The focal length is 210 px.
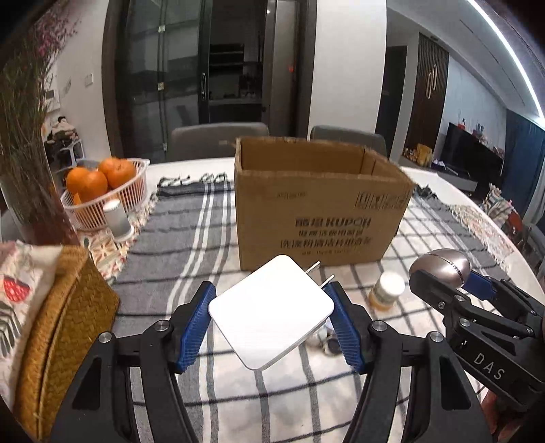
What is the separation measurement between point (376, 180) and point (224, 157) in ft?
1.92

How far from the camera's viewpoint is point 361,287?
0.911 ft

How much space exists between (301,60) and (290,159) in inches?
53.05

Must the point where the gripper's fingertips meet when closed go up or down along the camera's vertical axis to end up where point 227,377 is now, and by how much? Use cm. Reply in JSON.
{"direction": "down", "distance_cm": 11.7}

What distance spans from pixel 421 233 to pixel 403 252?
0.11m

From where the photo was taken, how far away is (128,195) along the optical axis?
1.225 ft

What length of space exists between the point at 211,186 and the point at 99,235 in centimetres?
29.4

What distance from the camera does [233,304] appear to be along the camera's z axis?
99 mm

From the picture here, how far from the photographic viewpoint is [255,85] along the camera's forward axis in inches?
112.64

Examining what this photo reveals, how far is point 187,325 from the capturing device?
7.7 centimetres

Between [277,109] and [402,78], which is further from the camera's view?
[402,78]

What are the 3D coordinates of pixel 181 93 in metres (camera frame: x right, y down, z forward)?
(-0.643, -1.007, 1.181)

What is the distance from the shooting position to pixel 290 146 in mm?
320

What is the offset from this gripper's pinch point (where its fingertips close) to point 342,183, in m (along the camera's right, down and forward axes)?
(0.078, -0.086, 0.080)

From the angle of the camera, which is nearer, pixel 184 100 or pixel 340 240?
pixel 340 240

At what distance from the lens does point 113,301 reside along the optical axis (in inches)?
8.35

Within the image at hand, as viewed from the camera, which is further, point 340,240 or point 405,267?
point 405,267

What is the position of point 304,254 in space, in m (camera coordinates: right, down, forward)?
(0.047, 0.031, 0.279)

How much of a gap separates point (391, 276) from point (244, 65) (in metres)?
3.67

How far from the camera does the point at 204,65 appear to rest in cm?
106.3

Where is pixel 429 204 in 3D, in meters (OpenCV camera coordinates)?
(0.492, -0.085, 0.506)

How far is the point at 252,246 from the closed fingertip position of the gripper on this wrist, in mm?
132

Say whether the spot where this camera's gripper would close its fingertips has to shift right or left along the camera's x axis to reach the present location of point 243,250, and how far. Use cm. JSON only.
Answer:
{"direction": "left", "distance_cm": 3.3}

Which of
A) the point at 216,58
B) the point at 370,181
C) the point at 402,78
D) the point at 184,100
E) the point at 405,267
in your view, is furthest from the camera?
the point at 216,58

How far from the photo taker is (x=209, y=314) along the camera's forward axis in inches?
4.06

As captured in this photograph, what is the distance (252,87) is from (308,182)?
3.57 meters

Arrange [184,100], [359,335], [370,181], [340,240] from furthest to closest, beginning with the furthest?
1. [184,100]
2. [340,240]
3. [370,181]
4. [359,335]
